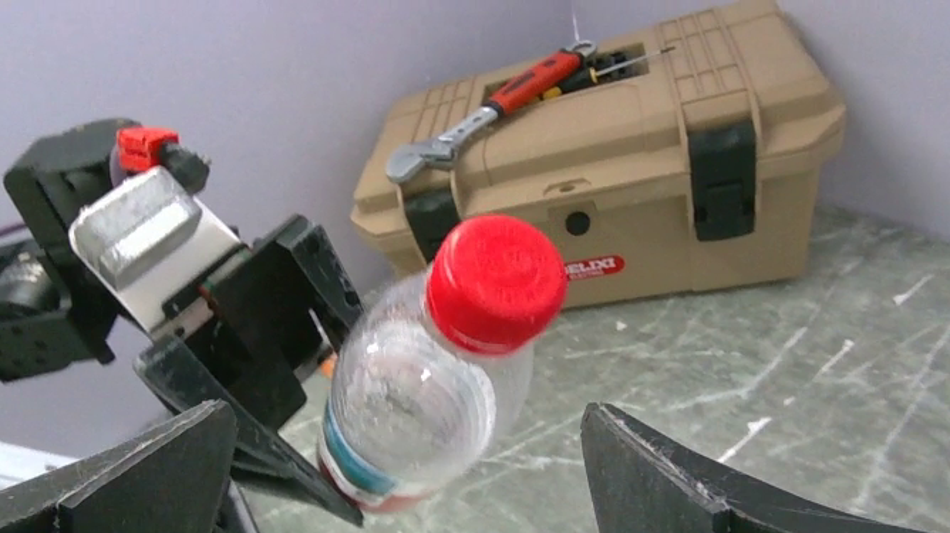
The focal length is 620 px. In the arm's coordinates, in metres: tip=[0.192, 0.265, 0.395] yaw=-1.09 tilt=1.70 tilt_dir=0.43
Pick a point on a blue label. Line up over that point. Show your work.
Blue label: at (369, 479)
Where the gripper would land: below the picture
Gap right in the picture ≈ -0.047 m
Gap up in the picture ≈ 0.042 m
Picture right, in the arm's axes = (cos(yaw), sin(yaw)) = (cos(-1.09), sin(-1.09)) = (0.462, -0.887)
Picture up, in the arm's axes = (-sin(yaw), cos(yaw)) = (0.887, 0.462)
Move = gap right × picture right + gap up × picture up = -0.047 × (0.462, -0.887) + 0.042 × (0.887, 0.462) = (0.016, 0.061) m
New position = tip + move = (0.192, 0.265) + (0.016, 0.061) = (0.208, 0.326) m
Distance to move = √(0.016² + 0.061²) = 0.063 m
Lined up already (within 0.02 m)? 0.063 ≥ 0.02, so no
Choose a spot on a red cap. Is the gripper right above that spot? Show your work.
Red cap: at (498, 277)
Where the gripper would land: below the picture
Gap right in the picture ≈ 0.030 m
Gap up in the picture ≈ 0.016 m
Picture right, in the arm's axes = (cos(yaw), sin(yaw)) = (cos(-1.09), sin(-1.09)) = (0.462, -0.887)
Picture up, in the arm's axes = (-sin(yaw), cos(yaw)) = (0.887, 0.462)
Move = gap right × picture right + gap up × picture up = 0.030 × (0.462, -0.887) + 0.016 × (0.887, 0.462) = (0.028, -0.019) m
New position = tip + move = (0.192, 0.265) + (0.028, -0.019) = (0.220, 0.246) m
Distance to move = √(0.028² + (-0.019)²) = 0.034 m
Lined up (within 0.02 m)? 0.034 ≥ 0.02, so no
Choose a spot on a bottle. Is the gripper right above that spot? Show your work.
Bottle: at (468, 375)
Where the gripper would land: below the picture
Gap right in the picture ≈ 0.011 m
Gap up in the picture ≈ 0.026 m
Picture right, in the arm's axes = (cos(yaw), sin(yaw)) = (cos(-1.09), sin(-1.09)) = (0.462, -0.887)
Picture up, in the arm's axes = (-sin(yaw), cos(yaw)) = (0.887, 0.462)
Move = gap right × picture right + gap up × picture up = 0.011 × (0.462, -0.887) + 0.026 × (0.887, 0.462) = (0.028, 0.002) m
New position = tip + move = (0.192, 0.265) + (0.028, 0.002) = (0.220, 0.267) m
Distance to move = √(0.028² + 0.002²) = 0.028 m
Lined up (within 0.02 m)? 0.028 ≥ 0.02, so no
